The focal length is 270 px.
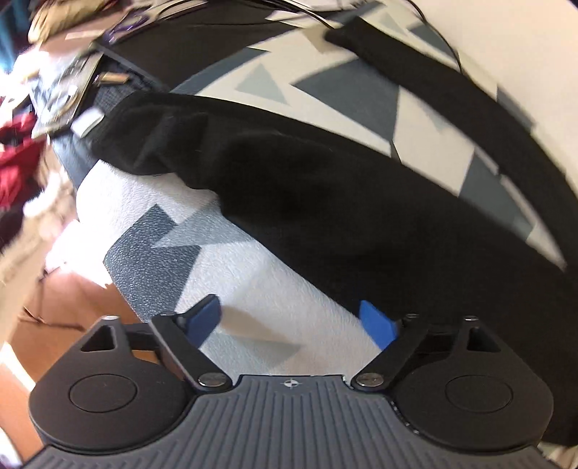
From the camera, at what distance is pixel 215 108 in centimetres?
19.7

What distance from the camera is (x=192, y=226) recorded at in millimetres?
183

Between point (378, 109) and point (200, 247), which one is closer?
point (200, 247)

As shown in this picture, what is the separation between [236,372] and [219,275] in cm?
6.4

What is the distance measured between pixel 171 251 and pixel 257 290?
6.7 centimetres

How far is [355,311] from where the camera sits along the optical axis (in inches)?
6.59

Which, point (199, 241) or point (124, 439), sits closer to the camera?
point (124, 439)

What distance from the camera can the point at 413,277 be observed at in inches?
6.91

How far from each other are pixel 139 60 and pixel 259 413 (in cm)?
36.8

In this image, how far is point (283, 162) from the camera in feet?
0.596

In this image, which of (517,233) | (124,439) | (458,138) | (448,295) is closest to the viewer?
(124,439)

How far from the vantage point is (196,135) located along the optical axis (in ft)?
0.589

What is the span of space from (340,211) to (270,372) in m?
0.115

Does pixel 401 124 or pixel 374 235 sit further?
pixel 401 124

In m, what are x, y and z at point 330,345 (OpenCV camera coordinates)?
(0.026, 0.069, 0.161)

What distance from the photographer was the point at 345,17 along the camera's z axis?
1.005 ft

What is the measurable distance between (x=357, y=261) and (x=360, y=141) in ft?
0.357

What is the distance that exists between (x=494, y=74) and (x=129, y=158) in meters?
0.577

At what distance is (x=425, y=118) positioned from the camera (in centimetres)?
24.4

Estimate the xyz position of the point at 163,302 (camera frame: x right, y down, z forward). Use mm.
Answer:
(-85, 44, 163)

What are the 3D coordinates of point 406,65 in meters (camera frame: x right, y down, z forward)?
(0.147, -0.217, 0.267)

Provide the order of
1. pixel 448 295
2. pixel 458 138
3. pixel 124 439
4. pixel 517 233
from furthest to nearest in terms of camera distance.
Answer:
pixel 458 138, pixel 517 233, pixel 448 295, pixel 124 439

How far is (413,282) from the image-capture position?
17.5cm
